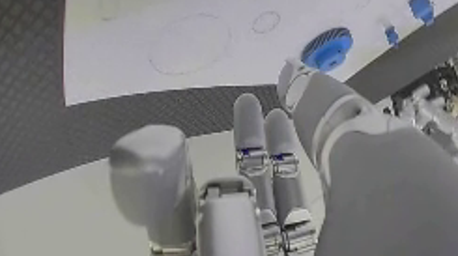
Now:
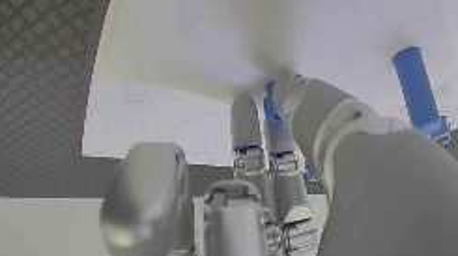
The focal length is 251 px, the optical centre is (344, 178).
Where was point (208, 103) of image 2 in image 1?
[181, 5]
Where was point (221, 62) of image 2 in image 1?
out of view
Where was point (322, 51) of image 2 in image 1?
out of view
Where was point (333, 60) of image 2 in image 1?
out of view
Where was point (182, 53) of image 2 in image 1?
out of view
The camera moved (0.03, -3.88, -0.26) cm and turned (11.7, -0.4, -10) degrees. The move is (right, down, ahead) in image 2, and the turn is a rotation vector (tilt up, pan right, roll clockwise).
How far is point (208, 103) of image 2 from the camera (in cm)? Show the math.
In image 1: (181, 5)
Lens distortion: too large to triangulate
Depth ≈ 14.0 cm
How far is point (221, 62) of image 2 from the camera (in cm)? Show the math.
In image 1: out of view, so can't triangulate
Depth ≈ 11.4 cm
